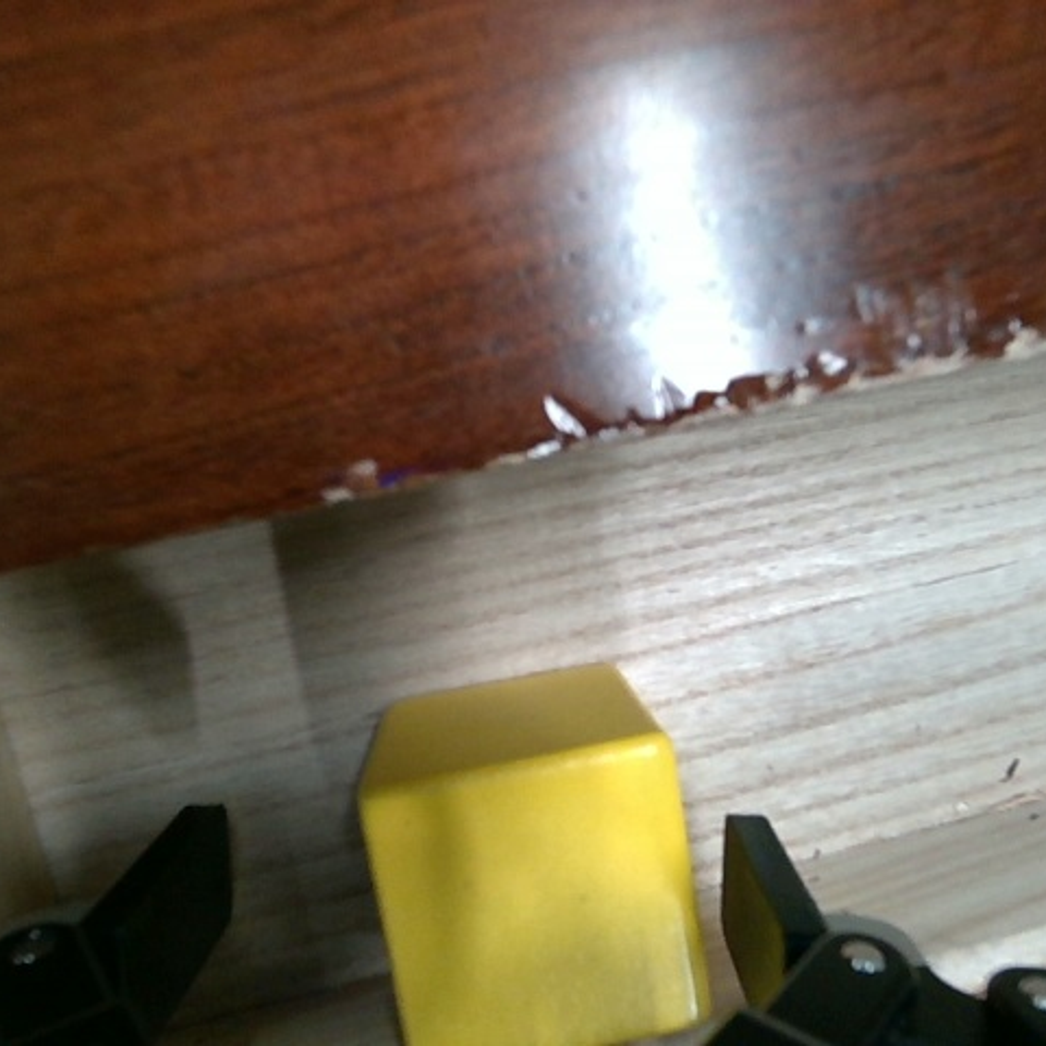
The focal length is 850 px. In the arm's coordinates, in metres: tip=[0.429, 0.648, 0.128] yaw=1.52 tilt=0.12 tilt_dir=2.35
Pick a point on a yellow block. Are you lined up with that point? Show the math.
Yellow block: pixel (521, 811)
Spot straight below the gripper: (483, 833)
Error right in the picture ~ 0.005 m
Error up in the picture ~ 0.015 m
Picture right, in the arm's axes = (cos(yaw), sin(yaw)) = (cos(1.52), sin(1.52)) = (0.051, 0.999)
Picture up, in the arm's axes = (-sin(yaw), cos(yaw)) = (-0.999, 0.051)
Move = error right * picture right + error up * picture up = 0.005 * (0.051, 0.999) + 0.015 * (-0.999, 0.051) = (-0.015, 0.006) m
Goal = tip + move = (0.429, 0.648) + (-0.015, 0.006) = (0.414, 0.654) m
Length of the move = sqrt((-0.015)**2 + 0.006**2) = 0.016 m
Lined up (within 0.02 m)? 0.016 < 0.02, so yes
